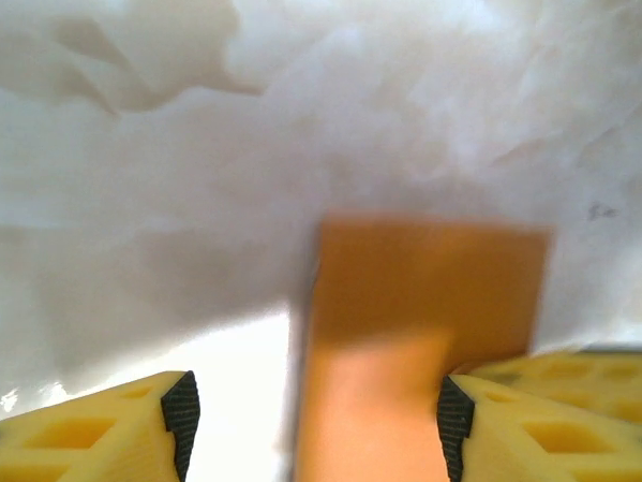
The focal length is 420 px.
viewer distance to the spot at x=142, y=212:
10.2 cm
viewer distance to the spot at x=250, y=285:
11.6 cm
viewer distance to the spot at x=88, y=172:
9.6 cm
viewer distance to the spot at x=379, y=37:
11.5 cm
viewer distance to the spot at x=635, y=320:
18.5 cm
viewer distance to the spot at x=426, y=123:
12.6 cm
